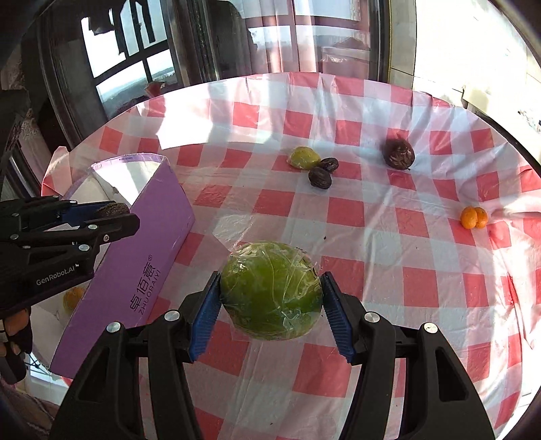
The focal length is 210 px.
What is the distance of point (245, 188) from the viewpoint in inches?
14.20

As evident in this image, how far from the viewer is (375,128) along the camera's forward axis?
35.9 cm

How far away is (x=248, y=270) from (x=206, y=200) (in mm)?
282

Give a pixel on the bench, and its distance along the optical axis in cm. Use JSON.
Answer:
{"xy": [372, 237], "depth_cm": 26.7}

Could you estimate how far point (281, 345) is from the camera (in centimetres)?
19.3

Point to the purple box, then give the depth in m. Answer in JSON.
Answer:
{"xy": [128, 271], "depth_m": 0.178}

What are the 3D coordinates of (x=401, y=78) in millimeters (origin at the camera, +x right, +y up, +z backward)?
(339, 383, -364)

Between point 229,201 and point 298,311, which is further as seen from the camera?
point 229,201

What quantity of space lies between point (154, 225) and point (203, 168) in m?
0.238

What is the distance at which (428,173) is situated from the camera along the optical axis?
34.3cm

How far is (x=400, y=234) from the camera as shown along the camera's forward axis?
26.4cm

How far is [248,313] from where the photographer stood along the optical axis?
91 mm

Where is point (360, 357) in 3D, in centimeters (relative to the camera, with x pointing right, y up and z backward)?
(3.3, -4.9, -6.0)

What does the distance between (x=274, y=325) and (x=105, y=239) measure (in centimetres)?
12.3

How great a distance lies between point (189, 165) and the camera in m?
0.432

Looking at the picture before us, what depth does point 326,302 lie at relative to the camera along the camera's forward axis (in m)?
0.103

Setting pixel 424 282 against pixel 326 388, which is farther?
pixel 424 282

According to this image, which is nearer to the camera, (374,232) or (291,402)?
(291,402)

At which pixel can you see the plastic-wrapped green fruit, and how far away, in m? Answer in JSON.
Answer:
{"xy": [271, 291], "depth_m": 0.091}

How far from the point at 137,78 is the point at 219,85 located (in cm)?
223.4
